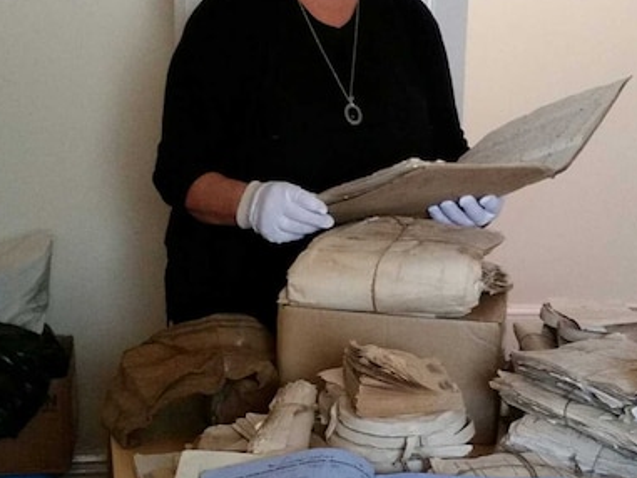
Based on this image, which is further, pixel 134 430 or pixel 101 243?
pixel 101 243

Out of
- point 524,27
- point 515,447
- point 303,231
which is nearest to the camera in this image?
point 515,447

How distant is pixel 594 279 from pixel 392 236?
2.60 metres

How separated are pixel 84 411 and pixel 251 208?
110cm

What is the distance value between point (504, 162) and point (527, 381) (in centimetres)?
30

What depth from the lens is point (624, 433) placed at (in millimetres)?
1244

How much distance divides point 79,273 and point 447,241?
1255mm

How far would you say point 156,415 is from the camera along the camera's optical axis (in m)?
1.47

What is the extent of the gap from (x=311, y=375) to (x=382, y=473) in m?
0.25

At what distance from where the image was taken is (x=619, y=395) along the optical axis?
124cm

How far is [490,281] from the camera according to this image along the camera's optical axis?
152cm

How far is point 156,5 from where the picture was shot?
7.87ft

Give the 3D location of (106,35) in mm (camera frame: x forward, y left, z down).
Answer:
(2403, 446, -427)

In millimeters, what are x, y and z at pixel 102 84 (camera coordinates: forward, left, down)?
(2424, 456, -327)

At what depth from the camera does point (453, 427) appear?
1271 mm

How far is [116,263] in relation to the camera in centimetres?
252

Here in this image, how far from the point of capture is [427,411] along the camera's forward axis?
1253mm

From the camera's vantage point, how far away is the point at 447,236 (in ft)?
4.94

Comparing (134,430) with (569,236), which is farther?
(569,236)

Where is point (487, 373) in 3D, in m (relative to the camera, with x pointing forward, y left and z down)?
(1.42, -0.21, 0.17)

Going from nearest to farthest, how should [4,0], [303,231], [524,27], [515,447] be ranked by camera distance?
1. [515,447]
2. [303,231]
3. [4,0]
4. [524,27]

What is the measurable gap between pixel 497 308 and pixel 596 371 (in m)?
0.21
